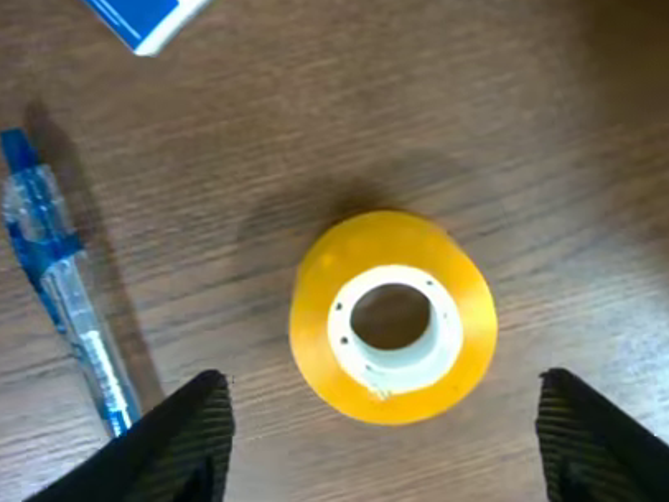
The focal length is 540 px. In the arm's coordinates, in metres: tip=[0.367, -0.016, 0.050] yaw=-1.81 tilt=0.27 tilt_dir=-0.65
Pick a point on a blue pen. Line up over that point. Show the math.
Blue pen: at (70, 305)
Where the gripper would land: (369, 305)
Gap right in the image: about -0.077 m
Gap up in the image: about -0.001 m
Image right, in the arm's axes = (cos(yaw), sin(yaw)) = (cos(-1.81), sin(-1.81)) = (-0.237, -0.972)
Image up, in the arm's axes = (-sin(yaw), cos(yaw)) = (0.972, -0.237)
Move = gap right * image right + gap up * image up = -0.077 * (-0.237, -0.972) + (-0.001) * (0.972, -0.237) = (0.017, 0.075) m
New position = tip + move = (0.367, -0.016) + (0.017, 0.075) = (0.384, 0.059) m
Length of the move = sqrt(0.017^2 + 0.075^2) = 0.077 m
Lined up before moving (within 0.02 m)? 0.077 >= 0.02, so no
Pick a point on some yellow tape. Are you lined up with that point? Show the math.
Yellow tape: at (391, 318)
Where the gripper would land: (369, 305)
Gap right in the image: about 0.008 m
Gap up in the image: about -0.011 m
Image right, in the arm's axes = (cos(yaw), sin(yaw)) = (cos(-1.81), sin(-1.81)) = (-0.237, -0.972)
Image up, in the arm's axes = (-sin(yaw), cos(yaw)) = (0.972, -0.237)
Move = gap right * image right + gap up * image up = 0.008 * (-0.237, -0.972) + (-0.011) * (0.972, -0.237) = (-0.013, -0.005) m
New position = tip + move = (0.367, -0.016) + (-0.013, -0.005) = (0.354, -0.021) m
Length of the move = sqrt((-0.013)^2 + (-0.005)^2) = 0.014 m
Lined up (within 0.02 m)? 0.014 < 0.02, so yes
